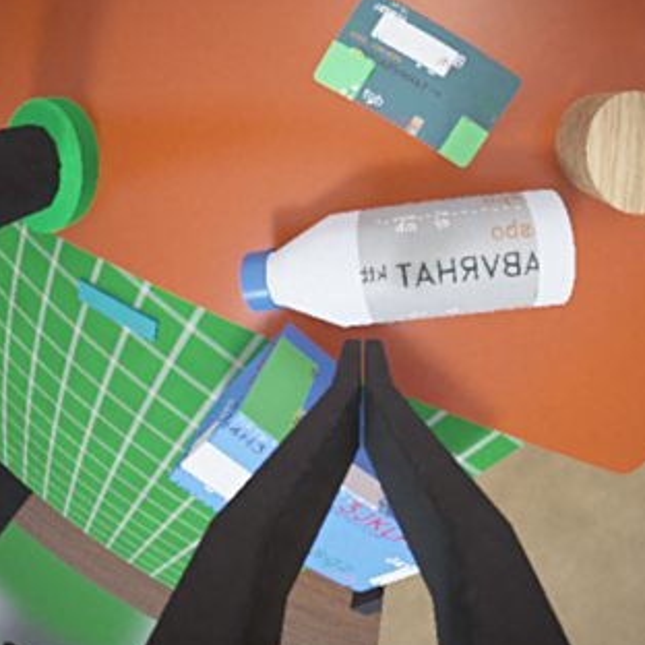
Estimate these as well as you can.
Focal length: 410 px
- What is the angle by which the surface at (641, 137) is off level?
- Approximately 0°
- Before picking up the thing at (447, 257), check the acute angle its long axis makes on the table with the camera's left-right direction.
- Approximately 13°
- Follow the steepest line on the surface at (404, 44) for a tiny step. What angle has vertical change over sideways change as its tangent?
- Approximately 0°
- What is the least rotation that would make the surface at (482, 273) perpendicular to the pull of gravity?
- Approximately 1°
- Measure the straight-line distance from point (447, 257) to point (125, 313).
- Approximately 9 inches
